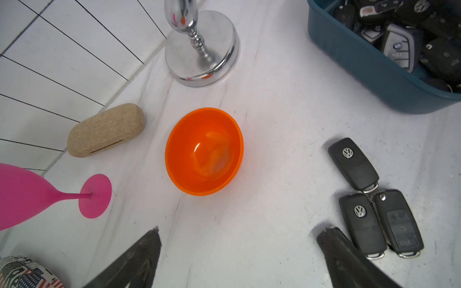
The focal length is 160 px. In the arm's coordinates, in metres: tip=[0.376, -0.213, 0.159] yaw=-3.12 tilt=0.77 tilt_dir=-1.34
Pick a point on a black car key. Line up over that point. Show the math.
Black car key: at (399, 225)
Where the gripper would land: (257, 210)
Error right in the image ≈ 0.160 m
Error up in the image ≈ -0.012 m
Image right, in the arm's axes = (cos(yaw), sin(yaw)) = (cos(-3.12), sin(-3.12)) = (-1.000, -0.022)
Image up, in the arm's axes = (-sin(yaw), cos(yaw)) = (0.022, -1.000)
Move = error right × image right + error up × image up = 0.160 × (-1.000, -0.022) + (-0.012) × (0.022, -1.000) = (-0.160, 0.008) m
Target = tip + move = (0.376, -0.213) + (-0.160, 0.008) = (0.216, -0.205) m
Distance to move = √((-0.160)² + 0.008²) = 0.160 m
Lined up to begin with (within 0.02 m)? 0.160 ≥ 0.02, so no
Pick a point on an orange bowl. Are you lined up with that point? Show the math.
Orange bowl: at (204, 150)
Where the gripper would land: (257, 210)
Error right in the image ≈ -0.078 m
Error up in the image ≈ 0.084 m
Image right, in the arm's axes = (cos(yaw), sin(yaw)) = (cos(-3.12), sin(-3.12)) = (-1.000, -0.022)
Image up, in the arm's axes = (-sin(yaw), cos(yaw)) = (0.022, -1.000)
Move = error right × image right + error up × image up = -0.078 × (-1.000, -0.022) + 0.084 × (0.022, -1.000) = (0.080, -0.082) m
Target = tip + move = (0.376, -0.213) + (0.080, -0.082) = (0.456, -0.295) m
Distance to move = √(0.080² + (-0.082)²) = 0.115 m
Lined up (within 0.02 m)? 0.115 ≥ 0.02, so no
